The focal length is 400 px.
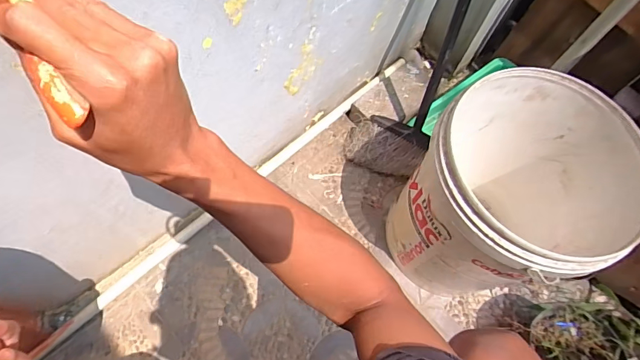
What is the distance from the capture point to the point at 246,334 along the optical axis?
746 millimetres

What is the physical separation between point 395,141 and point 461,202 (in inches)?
14.78

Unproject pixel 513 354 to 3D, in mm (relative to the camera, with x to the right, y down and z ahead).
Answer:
(181, 164, 373)

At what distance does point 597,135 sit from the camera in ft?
2.193

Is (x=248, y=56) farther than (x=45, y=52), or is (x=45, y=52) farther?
(x=248, y=56)

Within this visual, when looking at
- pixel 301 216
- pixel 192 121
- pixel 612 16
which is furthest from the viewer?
pixel 612 16

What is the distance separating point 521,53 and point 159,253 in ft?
3.119

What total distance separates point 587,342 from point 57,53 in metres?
0.898

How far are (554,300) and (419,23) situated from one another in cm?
68.6

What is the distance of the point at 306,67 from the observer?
0.729 meters

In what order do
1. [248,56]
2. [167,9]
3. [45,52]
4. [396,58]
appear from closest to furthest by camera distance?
[45,52], [167,9], [248,56], [396,58]

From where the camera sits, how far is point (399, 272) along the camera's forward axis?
839mm

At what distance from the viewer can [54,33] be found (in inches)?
7.73

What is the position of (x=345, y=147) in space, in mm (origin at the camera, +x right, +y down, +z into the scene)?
(58, -73, 947)

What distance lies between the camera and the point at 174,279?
77.2cm

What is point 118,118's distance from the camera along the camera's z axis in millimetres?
220

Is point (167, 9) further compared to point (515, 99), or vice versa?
point (515, 99)

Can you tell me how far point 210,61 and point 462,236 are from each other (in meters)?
0.422

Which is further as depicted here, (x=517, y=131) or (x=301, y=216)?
(x=517, y=131)

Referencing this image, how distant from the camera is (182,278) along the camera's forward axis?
0.774m

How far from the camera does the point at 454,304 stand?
82.8 cm

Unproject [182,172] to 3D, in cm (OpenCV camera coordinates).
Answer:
(-9.4, -0.5, 27.3)

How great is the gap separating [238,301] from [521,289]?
59.8 centimetres
